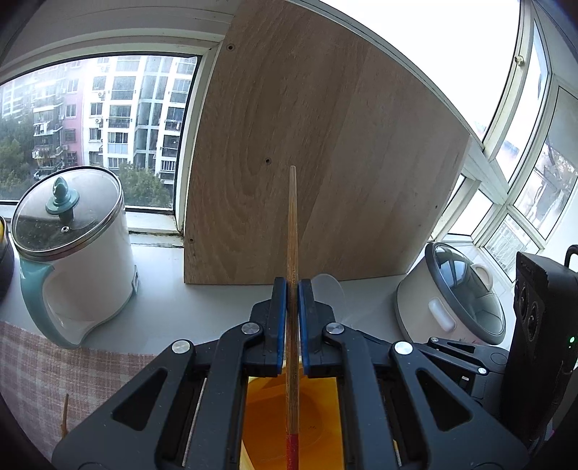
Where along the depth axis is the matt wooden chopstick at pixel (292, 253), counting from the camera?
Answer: 13.5 cm.
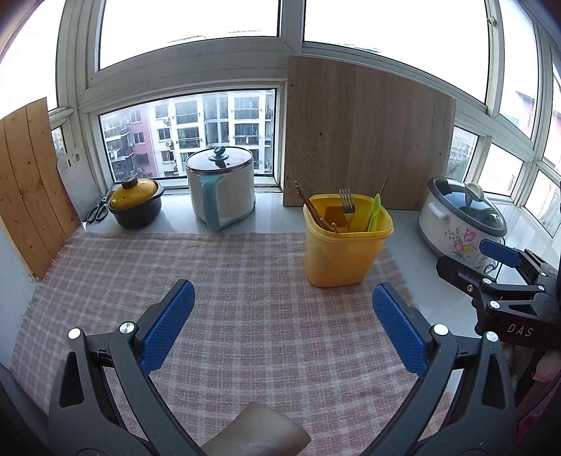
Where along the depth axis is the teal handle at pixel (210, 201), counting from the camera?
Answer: 43.0 cm.
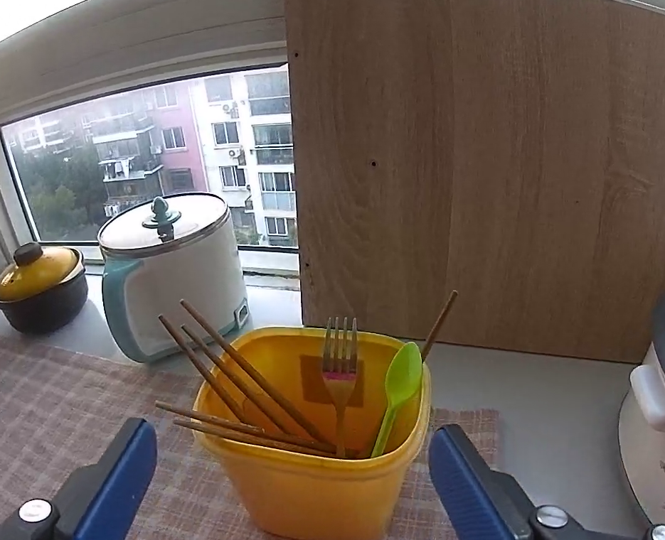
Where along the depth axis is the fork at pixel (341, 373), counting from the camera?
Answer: 29.8 cm.
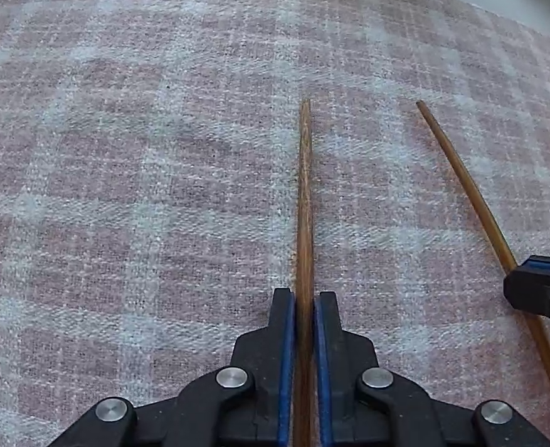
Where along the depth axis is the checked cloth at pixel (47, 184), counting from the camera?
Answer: 12.9 cm.
